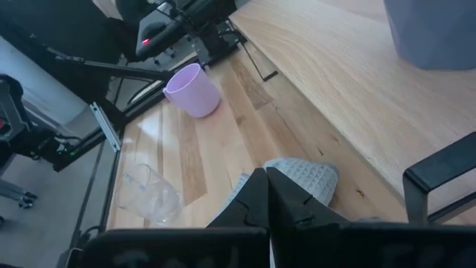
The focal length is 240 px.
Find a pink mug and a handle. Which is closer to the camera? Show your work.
Pink mug: pixel (190, 91), depth ≈ 47.4 cm
Handle: pixel (451, 161), depth ≈ 8.7 cm
Compare the depths: 8.7 < 47.4
Closer to the camera: handle
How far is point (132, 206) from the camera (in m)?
0.361
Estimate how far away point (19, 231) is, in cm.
251.0
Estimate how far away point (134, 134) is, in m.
0.664
